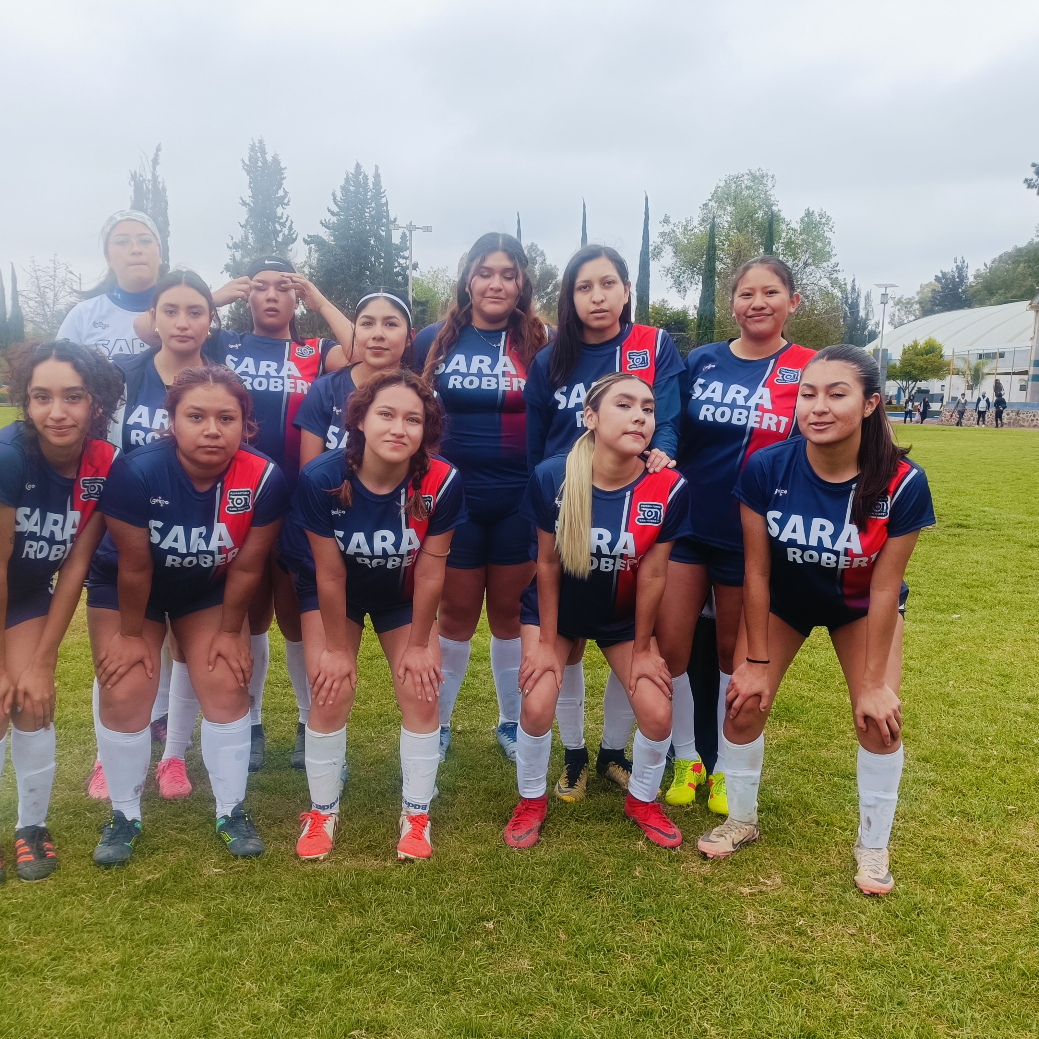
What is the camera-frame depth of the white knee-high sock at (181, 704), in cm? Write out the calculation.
Edge pixels: (186, 664), (177, 758)
True size across the view ≈ 29.5 cm
Apparent size = √((186 - 177)² + (758 - 664)²) = 94 px
Focal length ≈ 1080 px
Distance from the camera = focal length · true size / apparent size = 1080 · 29.5 / 94 = 338.9 cm
